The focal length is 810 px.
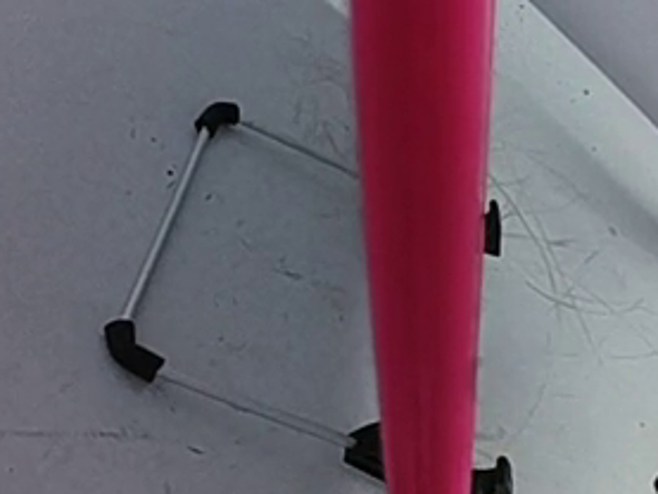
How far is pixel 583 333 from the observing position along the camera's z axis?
1.526 feet

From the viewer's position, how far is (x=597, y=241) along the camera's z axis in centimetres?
53.8

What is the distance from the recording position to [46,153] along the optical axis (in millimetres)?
326

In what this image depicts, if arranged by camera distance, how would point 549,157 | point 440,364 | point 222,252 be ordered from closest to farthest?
point 440,364
point 222,252
point 549,157

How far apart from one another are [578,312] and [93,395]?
305mm

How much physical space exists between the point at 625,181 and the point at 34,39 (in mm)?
464

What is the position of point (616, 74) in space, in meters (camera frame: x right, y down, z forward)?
(0.281, -0.165, 0.742)

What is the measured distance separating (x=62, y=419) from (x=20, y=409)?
0.015 metres

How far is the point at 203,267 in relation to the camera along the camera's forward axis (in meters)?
0.341

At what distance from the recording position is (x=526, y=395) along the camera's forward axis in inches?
15.96

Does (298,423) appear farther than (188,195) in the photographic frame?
No

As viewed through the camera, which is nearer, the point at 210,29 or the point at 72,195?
the point at 72,195

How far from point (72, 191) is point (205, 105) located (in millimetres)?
98

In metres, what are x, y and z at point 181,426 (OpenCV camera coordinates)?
(-0.055, 0.067, 0.294)

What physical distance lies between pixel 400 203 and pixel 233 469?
0.879ft

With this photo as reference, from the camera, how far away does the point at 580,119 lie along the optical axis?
2.104 feet

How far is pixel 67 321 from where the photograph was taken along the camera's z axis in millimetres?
290

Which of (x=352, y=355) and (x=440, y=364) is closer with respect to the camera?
(x=440, y=364)

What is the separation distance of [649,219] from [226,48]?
365 millimetres

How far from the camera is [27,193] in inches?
12.22

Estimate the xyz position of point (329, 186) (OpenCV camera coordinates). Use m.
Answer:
(0.000, -0.031, 0.416)

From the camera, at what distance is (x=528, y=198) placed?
0.519 m

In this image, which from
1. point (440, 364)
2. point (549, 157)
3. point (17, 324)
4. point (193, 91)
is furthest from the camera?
point (549, 157)
